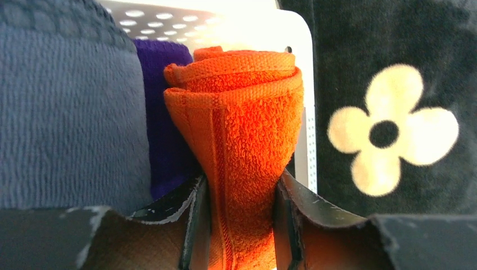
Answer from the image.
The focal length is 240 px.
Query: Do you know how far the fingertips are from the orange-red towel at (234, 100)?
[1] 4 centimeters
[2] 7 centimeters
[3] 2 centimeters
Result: 2
